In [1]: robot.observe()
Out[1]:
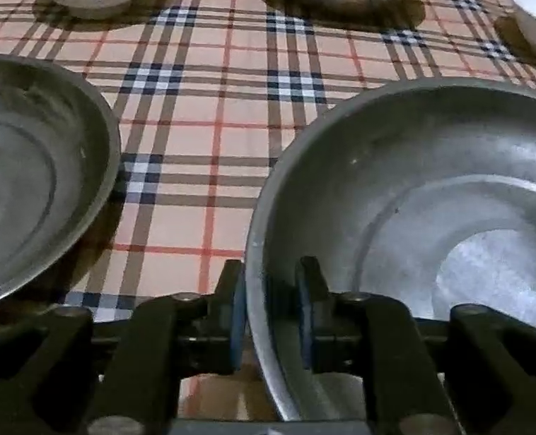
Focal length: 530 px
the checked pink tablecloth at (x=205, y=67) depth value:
359 millimetres
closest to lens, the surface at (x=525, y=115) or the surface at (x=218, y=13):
the surface at (x=525, y=115)
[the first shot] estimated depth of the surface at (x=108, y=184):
236 millimetres
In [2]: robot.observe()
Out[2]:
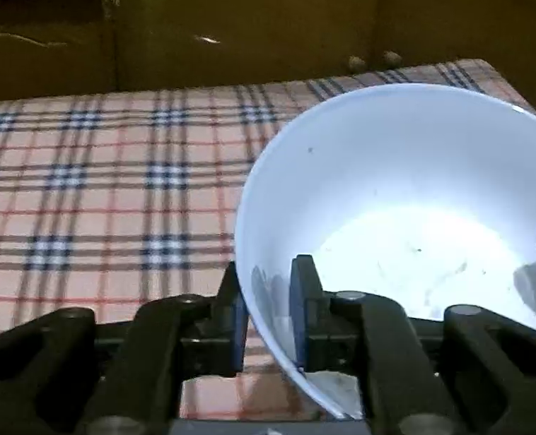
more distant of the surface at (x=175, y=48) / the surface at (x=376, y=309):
the surface at (x=175, y=48)
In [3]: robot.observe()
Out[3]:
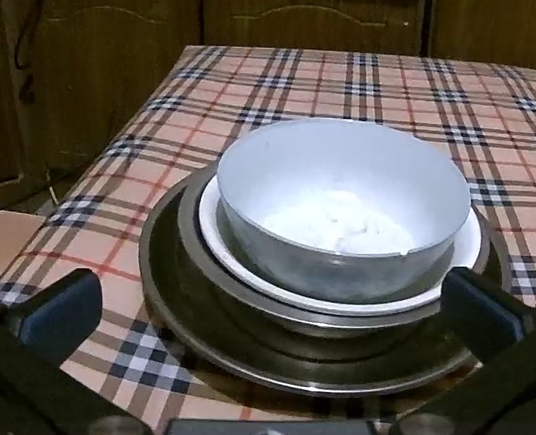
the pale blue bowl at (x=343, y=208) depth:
312 millimetres
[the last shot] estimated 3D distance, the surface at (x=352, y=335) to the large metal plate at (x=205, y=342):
65 millimetres
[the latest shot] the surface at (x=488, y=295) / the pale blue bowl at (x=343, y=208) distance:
193 millimetres
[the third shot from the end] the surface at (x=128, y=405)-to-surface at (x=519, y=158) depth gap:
154 millimetres
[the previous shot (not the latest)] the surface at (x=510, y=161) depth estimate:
179 millimetres
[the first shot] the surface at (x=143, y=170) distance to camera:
283 millimetres
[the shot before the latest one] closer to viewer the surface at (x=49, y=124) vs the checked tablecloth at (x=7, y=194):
the checked tablecloth at (x=7, y=194)
